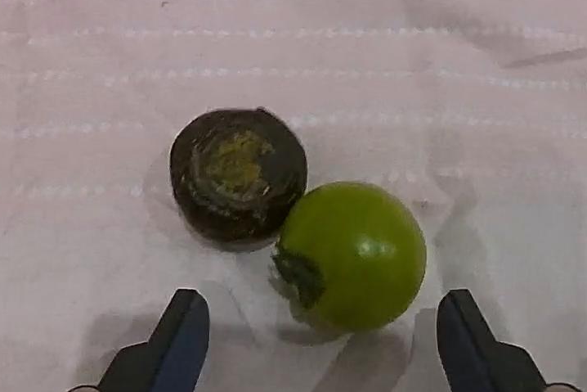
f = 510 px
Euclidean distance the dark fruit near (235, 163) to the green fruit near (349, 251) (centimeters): 3.7
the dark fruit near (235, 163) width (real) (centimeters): 3.5
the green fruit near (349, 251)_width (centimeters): 3.3
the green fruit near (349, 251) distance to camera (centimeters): 11.2
